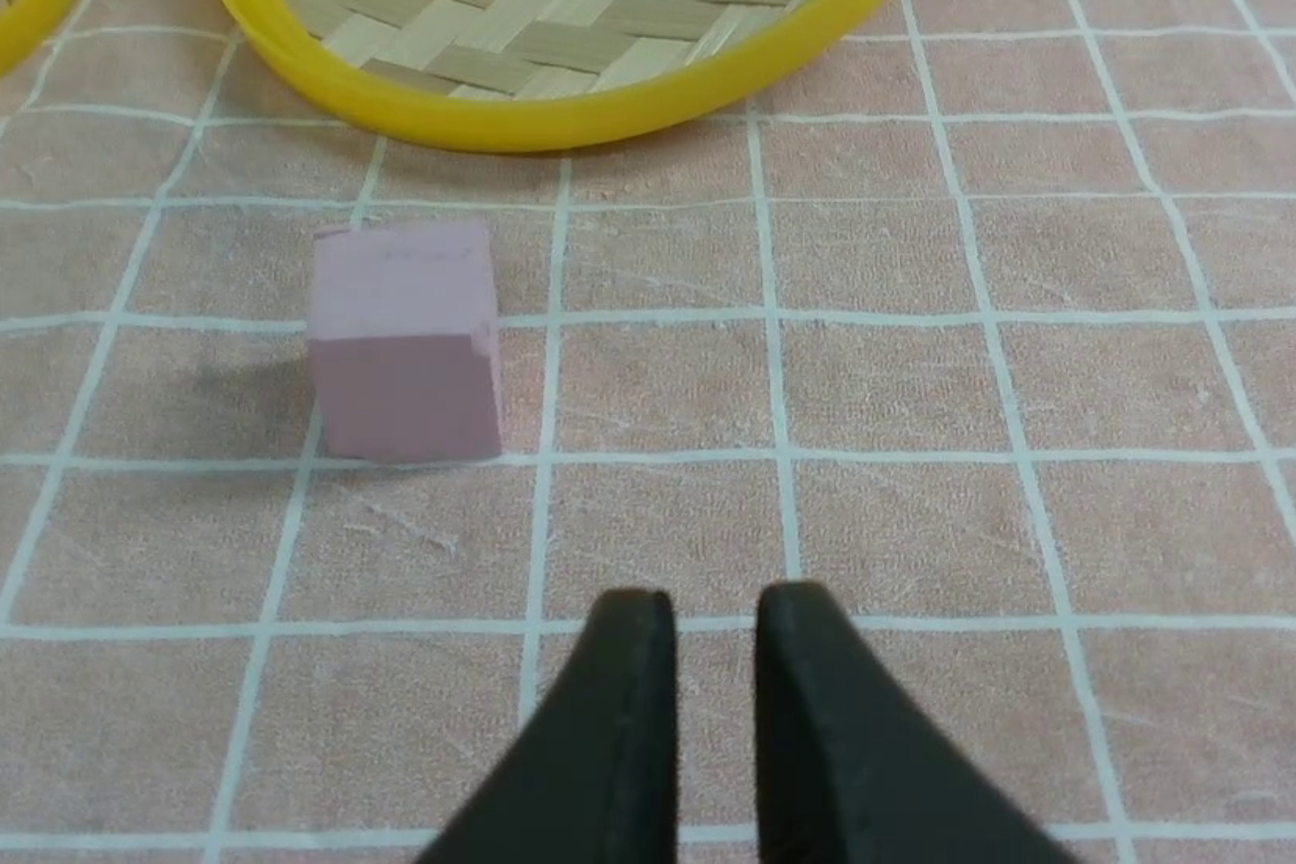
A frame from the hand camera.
### How wide does the hand have to open to take the pink cube? Give it in millimetres.
35 mm

### How far does the camera sit from the pink cube? Give it in millimetres.
270 mm

